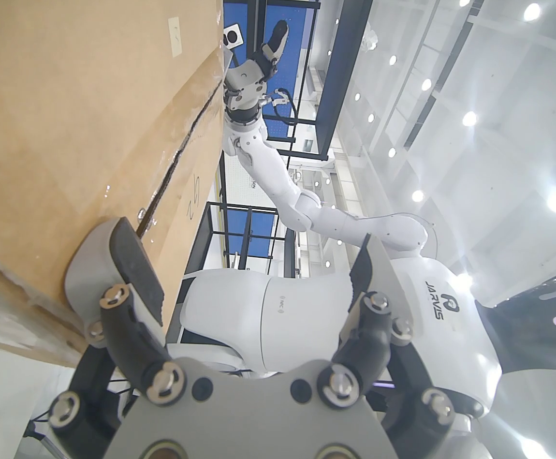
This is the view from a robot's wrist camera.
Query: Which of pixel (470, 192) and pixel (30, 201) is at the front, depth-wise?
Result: pixel (30, 201)
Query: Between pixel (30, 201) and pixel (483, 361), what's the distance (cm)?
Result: 58.1
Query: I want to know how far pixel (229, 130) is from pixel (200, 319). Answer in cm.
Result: 41.0
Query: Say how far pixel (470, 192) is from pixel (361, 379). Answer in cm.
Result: 539.7
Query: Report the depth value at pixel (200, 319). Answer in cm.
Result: 50.1
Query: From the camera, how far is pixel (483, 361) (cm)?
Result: 39.4
